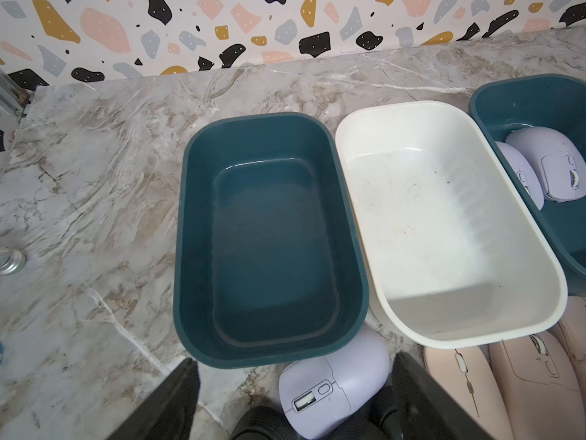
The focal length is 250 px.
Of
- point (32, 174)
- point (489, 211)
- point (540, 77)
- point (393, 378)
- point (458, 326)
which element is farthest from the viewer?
point (32, 174)

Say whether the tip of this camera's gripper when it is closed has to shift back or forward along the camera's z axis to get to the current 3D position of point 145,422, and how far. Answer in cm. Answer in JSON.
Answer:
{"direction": "back", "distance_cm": 3.0}

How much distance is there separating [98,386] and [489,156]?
450 millimetres

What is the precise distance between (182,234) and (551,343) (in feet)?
1.17

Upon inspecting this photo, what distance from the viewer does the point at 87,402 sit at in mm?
227

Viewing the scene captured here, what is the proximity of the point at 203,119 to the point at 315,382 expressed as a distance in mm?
357

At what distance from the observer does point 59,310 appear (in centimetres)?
26.2

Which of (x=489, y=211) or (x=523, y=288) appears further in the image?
(x=489, y=211)

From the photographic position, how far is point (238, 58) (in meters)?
0.45

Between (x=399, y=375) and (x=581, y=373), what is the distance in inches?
10.40

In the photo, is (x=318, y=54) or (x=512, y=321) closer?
(x=512, y=321)

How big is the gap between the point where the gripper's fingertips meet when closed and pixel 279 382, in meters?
0.15

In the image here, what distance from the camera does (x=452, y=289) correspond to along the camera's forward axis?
0.872 ft

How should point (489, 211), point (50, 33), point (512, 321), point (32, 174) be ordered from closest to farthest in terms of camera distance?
point (512, 321), point (489, 211), point (32, 174), point (50, 33)

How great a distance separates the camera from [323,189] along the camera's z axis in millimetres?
299

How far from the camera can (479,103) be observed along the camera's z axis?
0.32 metres

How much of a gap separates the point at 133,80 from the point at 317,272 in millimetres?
424

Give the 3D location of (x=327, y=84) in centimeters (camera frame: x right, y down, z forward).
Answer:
(5.5, -20.5, 40.8)

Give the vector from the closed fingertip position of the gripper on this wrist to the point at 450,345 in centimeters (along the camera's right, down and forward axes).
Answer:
(12.1, 3.6, 9.2)

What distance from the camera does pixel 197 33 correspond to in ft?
1.32

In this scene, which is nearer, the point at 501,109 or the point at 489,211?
the point at 489,211

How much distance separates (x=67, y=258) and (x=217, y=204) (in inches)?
7.20

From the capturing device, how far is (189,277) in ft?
0.74

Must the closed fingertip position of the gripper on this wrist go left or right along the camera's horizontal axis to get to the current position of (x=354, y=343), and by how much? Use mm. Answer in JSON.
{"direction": "right", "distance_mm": 56}

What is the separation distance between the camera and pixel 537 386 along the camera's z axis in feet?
0.66

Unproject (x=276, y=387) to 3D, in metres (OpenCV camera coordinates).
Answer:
(-0.016, 0.150, 0.230)

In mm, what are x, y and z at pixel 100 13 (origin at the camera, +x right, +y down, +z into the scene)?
(-275, -277, 361)
